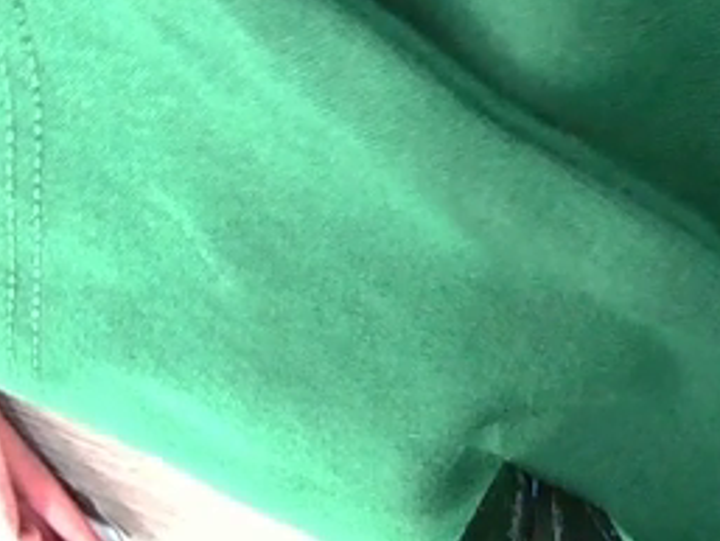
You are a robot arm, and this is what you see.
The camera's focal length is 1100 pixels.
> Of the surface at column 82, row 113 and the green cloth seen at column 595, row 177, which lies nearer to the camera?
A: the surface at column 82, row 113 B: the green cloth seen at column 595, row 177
B
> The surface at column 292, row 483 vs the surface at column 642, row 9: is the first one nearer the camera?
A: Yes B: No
B
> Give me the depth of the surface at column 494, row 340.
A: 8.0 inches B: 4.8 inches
B
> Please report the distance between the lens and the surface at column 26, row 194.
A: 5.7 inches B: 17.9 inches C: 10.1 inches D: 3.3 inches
A
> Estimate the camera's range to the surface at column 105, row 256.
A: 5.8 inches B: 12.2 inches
A
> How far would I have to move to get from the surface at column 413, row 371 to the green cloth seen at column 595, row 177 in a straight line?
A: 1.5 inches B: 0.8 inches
A
